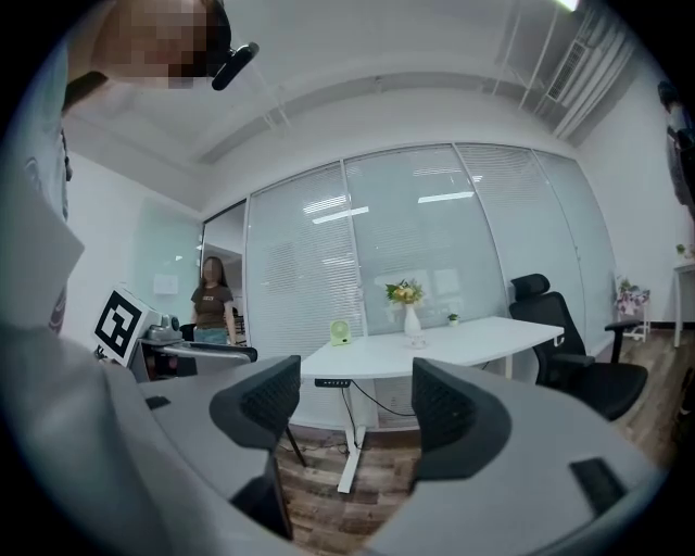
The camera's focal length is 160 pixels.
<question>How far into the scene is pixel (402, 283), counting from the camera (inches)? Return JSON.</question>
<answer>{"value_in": 39.6}</answer>
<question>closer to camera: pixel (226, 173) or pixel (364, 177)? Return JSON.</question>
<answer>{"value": "pixel (364, 177)"}</answer>
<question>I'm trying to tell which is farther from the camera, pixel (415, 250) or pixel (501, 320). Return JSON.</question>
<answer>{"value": "pixel (415, 250)"}</answer>
